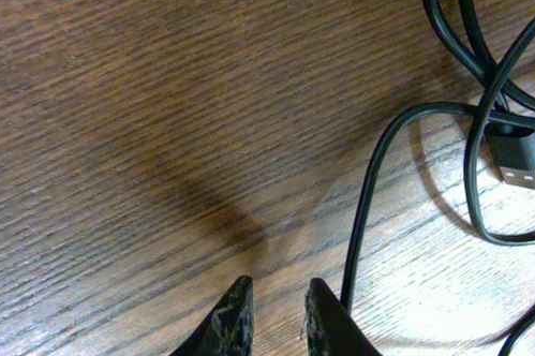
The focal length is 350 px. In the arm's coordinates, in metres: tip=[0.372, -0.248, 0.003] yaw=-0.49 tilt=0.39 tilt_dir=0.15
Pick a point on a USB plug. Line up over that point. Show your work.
USB plug: at (519, 162)
Spot straight below the gripper: (272, 273)
Offset right in the image ~ 0.085 m
Offset up in the image ~ 0.033 m
Image right, in the arm's axes = (cos(yaw), sin(yaw)) = (cos(-0.49), sin(-0.49)) = (0.882, -0.471)
Image up, in the arm's axes = (-sin(yaw), cos(yaw)) = (0.471, 0.882)
Move = offset right * image right + offset up * image up = 0.085 * (0.882, -0.471) + 0.033 * (0.471, 0.882) = (0.091, -0.011) m
Target = tip + move = (0.372, -0.248) + (0.091, -0.011) = (0.463, -0.259) m
Distance to move = sqrt(0.091**2 + (-0.011)**2) = 0.092 m
Lined up before moving (within 0.02 m)? 0.092 >= 0.02, so no
